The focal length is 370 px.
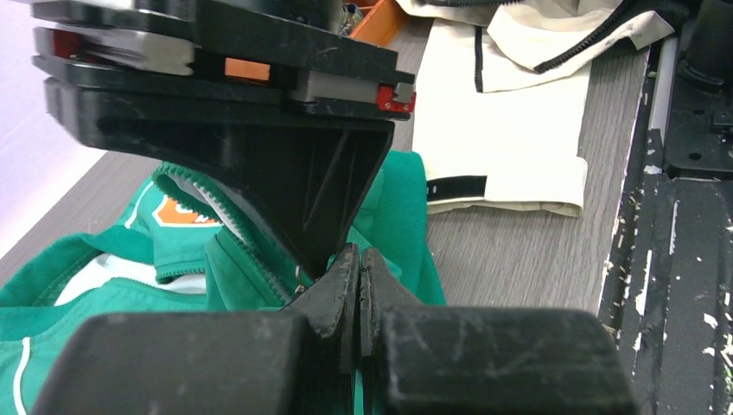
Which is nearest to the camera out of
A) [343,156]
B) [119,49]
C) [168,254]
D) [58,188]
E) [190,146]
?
[119,49]

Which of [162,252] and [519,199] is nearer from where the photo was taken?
[519,199]

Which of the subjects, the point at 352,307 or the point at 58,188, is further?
the point at 58,188

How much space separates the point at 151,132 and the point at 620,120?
1.021ft

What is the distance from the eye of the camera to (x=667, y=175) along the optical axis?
0.788ft

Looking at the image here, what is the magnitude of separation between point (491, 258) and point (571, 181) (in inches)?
2.81

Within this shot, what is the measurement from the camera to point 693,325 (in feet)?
0.621

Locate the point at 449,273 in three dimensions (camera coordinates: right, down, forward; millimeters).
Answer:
(58, 44, 257)

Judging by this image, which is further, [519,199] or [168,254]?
[168,254]

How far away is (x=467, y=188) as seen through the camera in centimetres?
26.8

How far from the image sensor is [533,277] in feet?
0.768

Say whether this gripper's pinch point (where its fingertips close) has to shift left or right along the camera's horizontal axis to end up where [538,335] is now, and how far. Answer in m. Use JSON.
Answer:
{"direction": "right", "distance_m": 0.018}

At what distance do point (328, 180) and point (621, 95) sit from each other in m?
0.274

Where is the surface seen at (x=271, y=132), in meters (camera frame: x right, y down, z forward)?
(-0.031, -0.025, 0.121)

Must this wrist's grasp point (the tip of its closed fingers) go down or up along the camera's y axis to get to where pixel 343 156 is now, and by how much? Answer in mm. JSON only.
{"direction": "up", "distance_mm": 39}

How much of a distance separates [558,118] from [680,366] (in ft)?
0.601

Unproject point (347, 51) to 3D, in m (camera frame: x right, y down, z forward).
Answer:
(-0.005, -0.044, 0.104)

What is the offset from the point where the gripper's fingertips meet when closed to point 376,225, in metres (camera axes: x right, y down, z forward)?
(0.009, -0.008, 0.088)

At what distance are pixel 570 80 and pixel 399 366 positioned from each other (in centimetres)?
34.5

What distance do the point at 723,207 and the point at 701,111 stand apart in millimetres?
76

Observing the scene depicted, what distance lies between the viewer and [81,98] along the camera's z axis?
0.248 feet

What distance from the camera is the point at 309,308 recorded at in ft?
0.273

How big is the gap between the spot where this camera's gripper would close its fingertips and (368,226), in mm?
89

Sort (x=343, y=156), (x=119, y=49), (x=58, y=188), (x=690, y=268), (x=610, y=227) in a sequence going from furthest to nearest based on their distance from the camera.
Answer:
(x=58, y=188) → (x=610, y=227) → (x=690, y=268) → (x=343, y=156) → (x=119, y=49)

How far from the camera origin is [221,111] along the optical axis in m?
0.095

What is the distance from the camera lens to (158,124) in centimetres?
9.0

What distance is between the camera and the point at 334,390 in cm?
6.1
